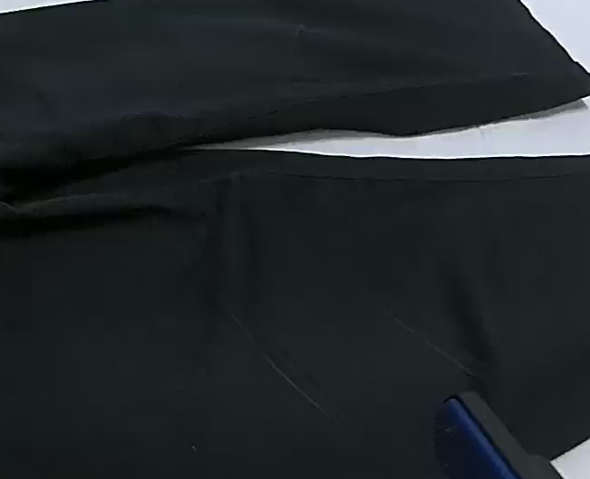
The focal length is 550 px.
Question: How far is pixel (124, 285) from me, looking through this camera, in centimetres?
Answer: 26.0

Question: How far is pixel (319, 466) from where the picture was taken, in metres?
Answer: 0.225

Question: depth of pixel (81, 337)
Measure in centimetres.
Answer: 23.9

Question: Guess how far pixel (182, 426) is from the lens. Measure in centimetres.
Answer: 22.4

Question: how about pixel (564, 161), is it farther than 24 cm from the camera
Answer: Yes.

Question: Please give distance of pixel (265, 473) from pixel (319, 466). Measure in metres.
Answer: 0.023

